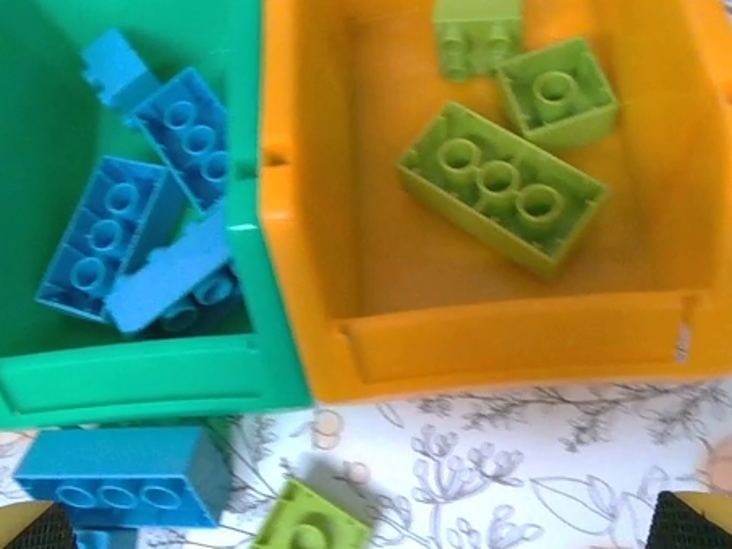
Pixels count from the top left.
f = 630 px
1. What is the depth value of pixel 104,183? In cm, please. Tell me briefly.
The depth of pixel 104,183 is 24.9 centimeters.
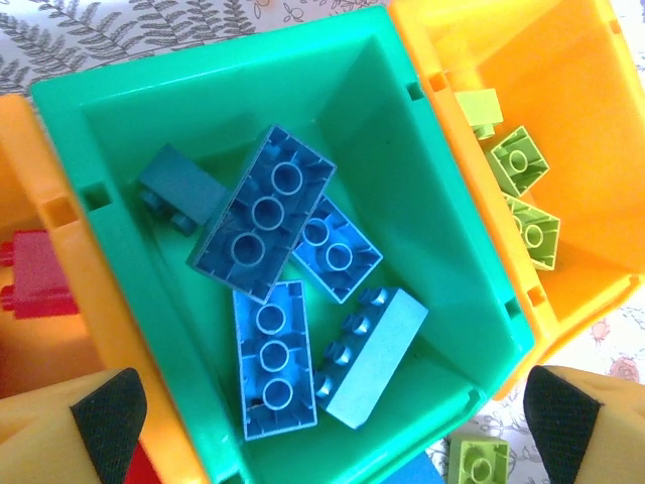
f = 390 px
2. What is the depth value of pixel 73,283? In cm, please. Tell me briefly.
The depth of pixel 73,283 is 10.4 centimeters.
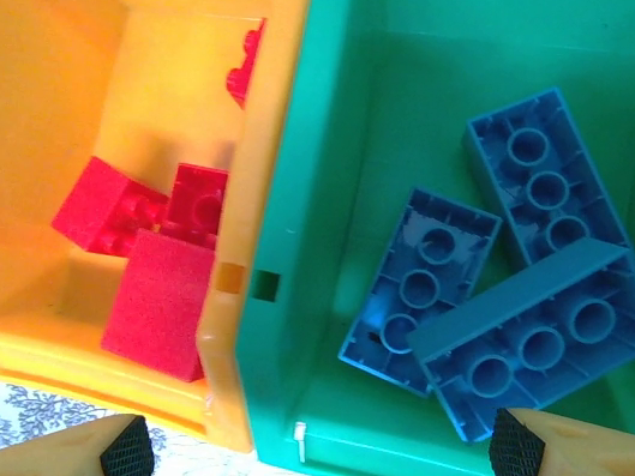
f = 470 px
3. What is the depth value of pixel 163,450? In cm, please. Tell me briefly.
The depth of pixel 163,450 is 18.8 centimeters.
